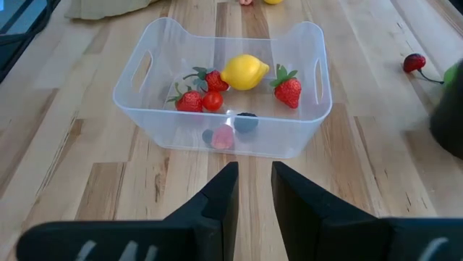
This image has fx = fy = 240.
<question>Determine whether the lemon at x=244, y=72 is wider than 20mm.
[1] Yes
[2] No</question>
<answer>1</answer>
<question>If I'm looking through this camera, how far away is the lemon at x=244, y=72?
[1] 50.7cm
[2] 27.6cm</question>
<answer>2</answer>
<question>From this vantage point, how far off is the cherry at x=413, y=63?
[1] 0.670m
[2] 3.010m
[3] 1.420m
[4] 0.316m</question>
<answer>4</answer>
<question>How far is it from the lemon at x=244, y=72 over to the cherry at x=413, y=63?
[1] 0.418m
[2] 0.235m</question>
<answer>2</answer>
